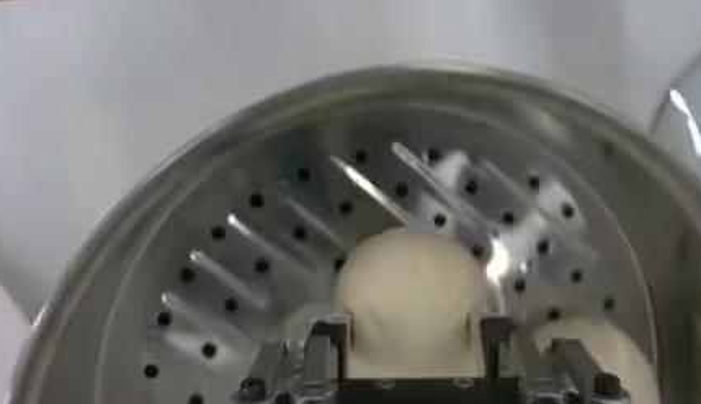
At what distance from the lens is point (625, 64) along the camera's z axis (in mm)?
426

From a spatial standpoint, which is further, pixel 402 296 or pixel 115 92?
pixel 115 92

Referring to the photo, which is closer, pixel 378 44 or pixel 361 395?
pixel 361 395

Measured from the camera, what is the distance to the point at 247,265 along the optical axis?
0.252m

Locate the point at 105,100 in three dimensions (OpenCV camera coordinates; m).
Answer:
(-0.169, -0.070, 0.383)

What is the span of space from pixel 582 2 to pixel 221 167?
0.334 m

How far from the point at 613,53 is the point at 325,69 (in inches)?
9.24

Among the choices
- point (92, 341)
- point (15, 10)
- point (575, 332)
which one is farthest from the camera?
point (15, 10)

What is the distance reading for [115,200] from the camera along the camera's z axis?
387 millimetres

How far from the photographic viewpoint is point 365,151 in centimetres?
25.4

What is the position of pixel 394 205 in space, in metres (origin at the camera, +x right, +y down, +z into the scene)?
(0.022, 0.002, 0.257)

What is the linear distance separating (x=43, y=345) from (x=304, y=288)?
0.355 ft

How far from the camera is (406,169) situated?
0.257 metres

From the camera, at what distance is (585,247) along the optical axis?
26.6 cm

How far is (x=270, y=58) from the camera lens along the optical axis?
0.394 metres

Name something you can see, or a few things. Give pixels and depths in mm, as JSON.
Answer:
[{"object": "perforated tray", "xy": [236, 303], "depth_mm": 255}, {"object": "cream baozi", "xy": [415, 287], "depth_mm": 232}]

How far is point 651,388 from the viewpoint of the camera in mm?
242

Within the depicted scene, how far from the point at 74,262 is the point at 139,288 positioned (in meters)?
0.062
